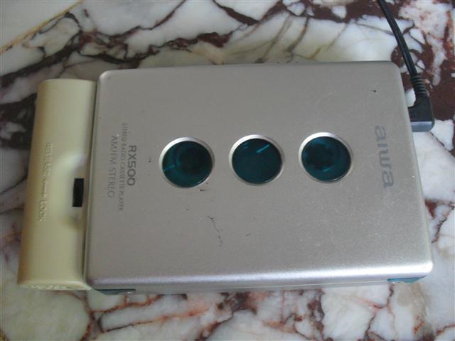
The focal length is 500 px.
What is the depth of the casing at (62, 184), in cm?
18.2
